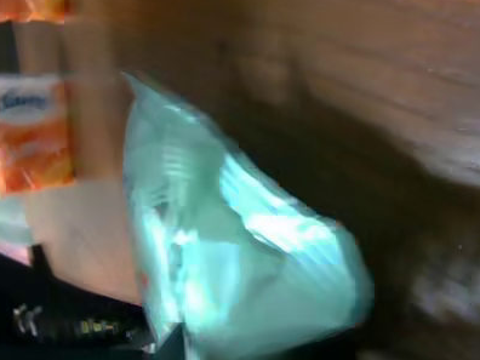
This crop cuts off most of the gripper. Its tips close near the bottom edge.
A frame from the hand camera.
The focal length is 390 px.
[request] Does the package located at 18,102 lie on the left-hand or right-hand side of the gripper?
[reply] left
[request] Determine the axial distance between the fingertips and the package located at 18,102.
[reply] 16.5 centimetres
